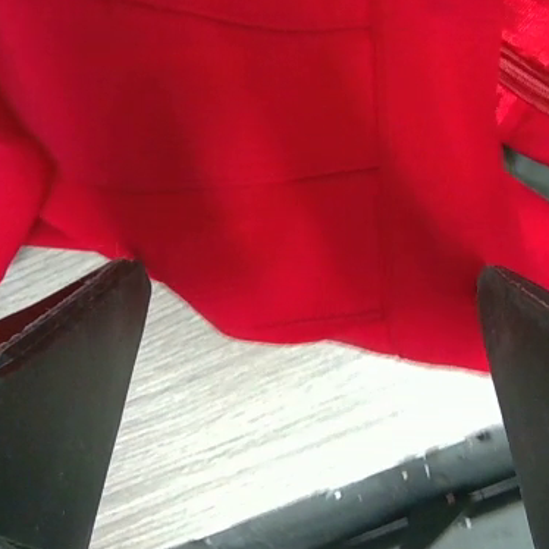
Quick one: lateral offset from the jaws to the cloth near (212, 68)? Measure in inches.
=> That's 1.0 in left.
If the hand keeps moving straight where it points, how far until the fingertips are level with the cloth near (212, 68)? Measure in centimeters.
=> Estimated 4.6 cm.
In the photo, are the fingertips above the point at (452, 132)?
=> No.
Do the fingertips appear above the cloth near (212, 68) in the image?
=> No.
